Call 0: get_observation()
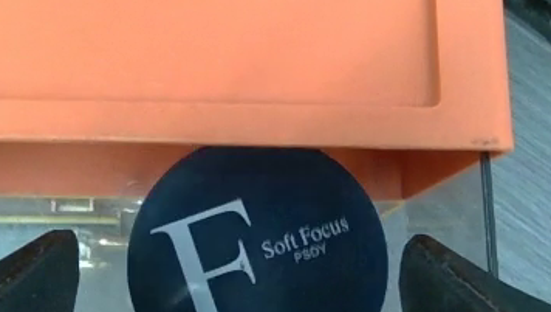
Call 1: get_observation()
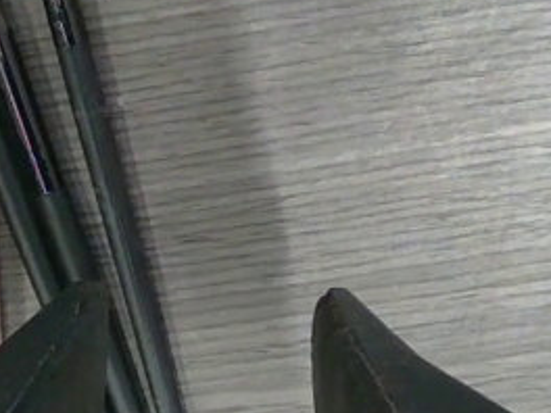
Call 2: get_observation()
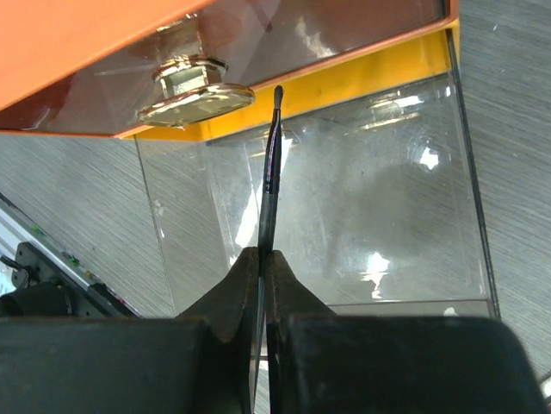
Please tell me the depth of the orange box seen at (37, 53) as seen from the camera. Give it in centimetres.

11.0 centimetres.

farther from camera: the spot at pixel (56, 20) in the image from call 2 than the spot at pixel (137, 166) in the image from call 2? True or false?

False.

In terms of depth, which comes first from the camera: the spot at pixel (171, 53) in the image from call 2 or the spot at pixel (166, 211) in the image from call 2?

The spot at pixel (171, 53) in the image from call 2.

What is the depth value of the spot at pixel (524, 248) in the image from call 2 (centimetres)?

24.7 centimetres.

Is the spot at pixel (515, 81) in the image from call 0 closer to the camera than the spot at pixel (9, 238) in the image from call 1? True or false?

False.

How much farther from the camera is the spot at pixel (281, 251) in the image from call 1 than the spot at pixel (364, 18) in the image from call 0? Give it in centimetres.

3.9 centimetres.

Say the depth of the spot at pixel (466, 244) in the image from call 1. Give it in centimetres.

17.6 centimetres.

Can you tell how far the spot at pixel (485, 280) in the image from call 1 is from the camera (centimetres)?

17.8 centimetres.

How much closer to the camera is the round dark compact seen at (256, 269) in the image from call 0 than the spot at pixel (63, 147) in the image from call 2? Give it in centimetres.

27.8 centimetres.

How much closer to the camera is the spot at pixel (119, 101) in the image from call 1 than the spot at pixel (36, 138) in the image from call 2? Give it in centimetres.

29.2 centimetres.

